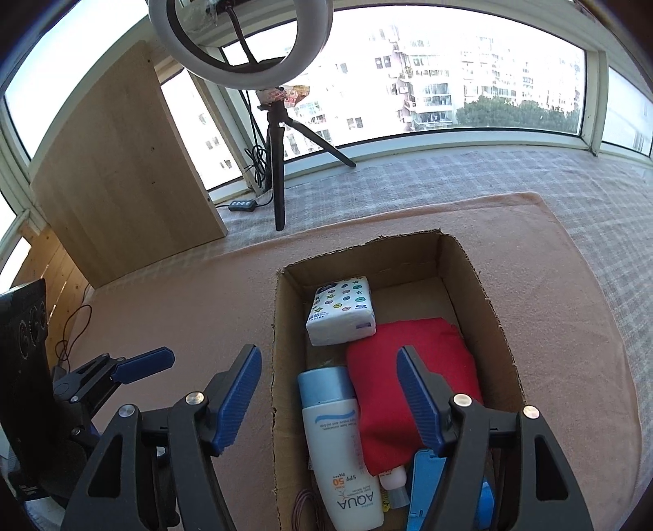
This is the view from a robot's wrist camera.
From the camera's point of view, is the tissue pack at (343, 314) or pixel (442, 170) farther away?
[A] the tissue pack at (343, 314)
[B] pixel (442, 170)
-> [B]
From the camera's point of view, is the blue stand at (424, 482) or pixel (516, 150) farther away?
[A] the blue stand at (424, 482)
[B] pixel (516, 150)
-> [B]
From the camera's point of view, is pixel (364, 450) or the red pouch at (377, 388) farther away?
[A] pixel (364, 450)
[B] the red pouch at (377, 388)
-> [B]
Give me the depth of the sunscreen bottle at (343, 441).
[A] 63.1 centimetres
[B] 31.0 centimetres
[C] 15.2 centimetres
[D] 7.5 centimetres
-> [C]
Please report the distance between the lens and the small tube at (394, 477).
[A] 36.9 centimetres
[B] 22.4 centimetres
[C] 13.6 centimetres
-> [C]
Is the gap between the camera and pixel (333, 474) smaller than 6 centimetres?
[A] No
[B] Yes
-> [A]
